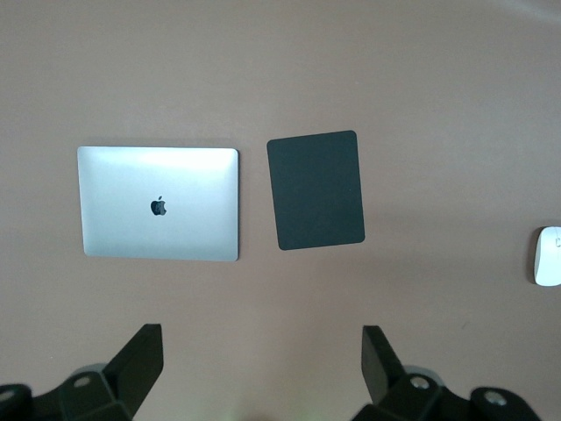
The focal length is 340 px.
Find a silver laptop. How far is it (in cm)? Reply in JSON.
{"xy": [154, 202], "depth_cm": 64.0}
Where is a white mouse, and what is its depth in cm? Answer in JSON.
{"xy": [548, 250], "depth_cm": 61.0}
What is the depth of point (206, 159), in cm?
62.4
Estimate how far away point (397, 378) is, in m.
0.114
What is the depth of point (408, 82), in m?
0.596
